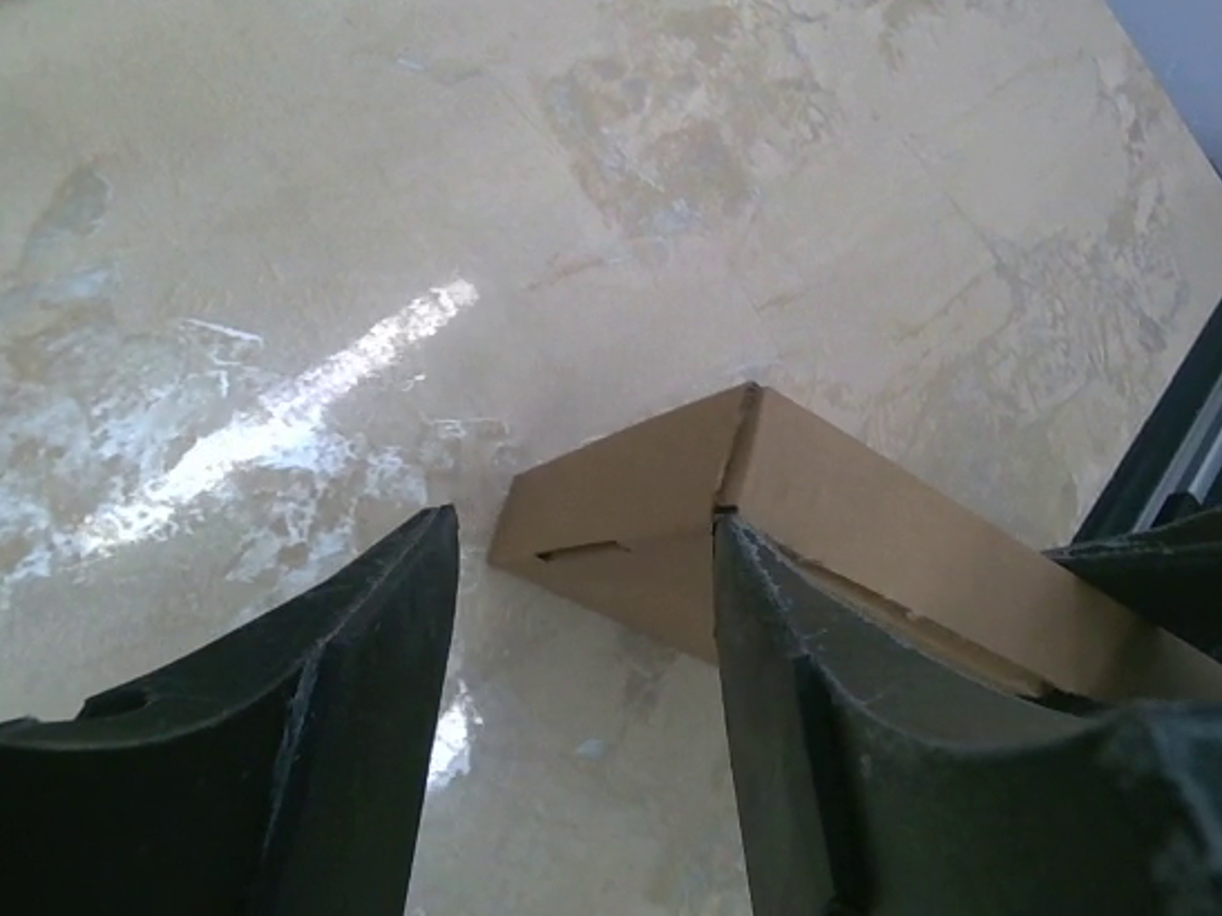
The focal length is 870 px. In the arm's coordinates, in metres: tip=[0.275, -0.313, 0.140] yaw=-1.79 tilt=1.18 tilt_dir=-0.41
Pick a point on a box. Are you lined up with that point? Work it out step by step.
Box: at (604, 523)
Where the gripper would land, going straight down: (417, 582)
Gap right in the picture ≈ 0.026 m
Gap up in the picture ≈ 0.009 m
Picture right, in the arm's axes = (cos(yaw), sin(yaw)) = (cos(-1.79), sin(-1.79)) = (-0.217, -0.976)
Picture up, in the arm's axes = (-sin(yaw), cos(yaw)) = (0.976, -0.217)
Move = gap right × picture right + gap up × picture up = 0.026 × (-0.217, -0.976) + 0.009 × (0.976, -0.217) = (0.003, -0.027) m
New position = tip + move = (0.275, -0.313) + (0.003, -0.027) = (0.278, -0.340) m
Distance to move = √(0.003² + (-0.027)²) = 0.027 m
Lined up (within 0.02 m)? 0.027 ≥ 0.02, so no
